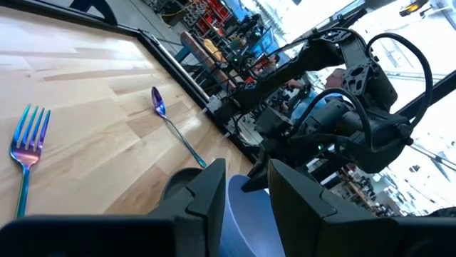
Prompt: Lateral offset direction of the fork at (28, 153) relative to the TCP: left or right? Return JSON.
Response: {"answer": "left"}

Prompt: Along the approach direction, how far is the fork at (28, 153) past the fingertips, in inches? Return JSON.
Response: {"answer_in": 4.2}

